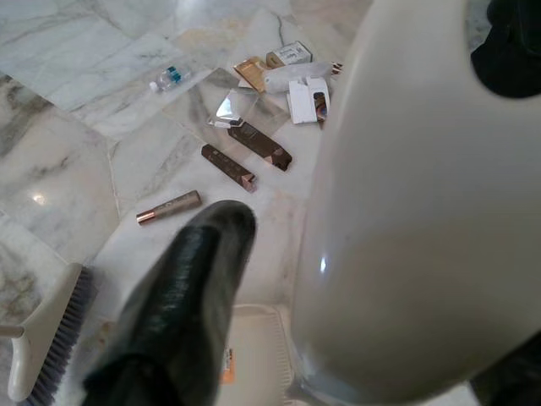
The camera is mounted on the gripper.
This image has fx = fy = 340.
Q: I need the actual distance from the surface at (262, 91) to the surface at (153, 44), not the on-screen one. Give it in millimetres. Roughly is fine. Tell me briefly.
A: About 433 mm, straight-line.
Q: Estimate the distance from the camera to the surface at (292, 71). Give it in millimetres. Roughly is fine. Tell me briefly.
A: 1031 mm from the camera.
Q: Is the surface at (53, 89) at less than 2000 mm from the camera?
A: yes
Q: which of the surface at (142, 208) and the surface at (262, 91) does the camera see from farther away
Tell me briefly.
A: The more distant is the surface at (262, 91).
Q: Let me know the depth of the surface at (153, 44). Give it in millimetres. Roughly is fine. Tell me briefly.
A: 1147 mm, roughly.
Q: distance camera the surface at (66, 85)
Give it in millimetres. Roughly is fine. Tell me briefly.
A: It's about 1059 mm away.
Q: Find the depth of the surface at (118, 154). Give it in millimetres. Roughly is fine. Tell me briefly.
A: Approximately 947 mm.
Q: Roughly how far is the surface at (118, 154) from the surface at (142, 208) in the actual scene, in millimetres? Roughly is fine. Tell me briefly.
A: approx 190 mm
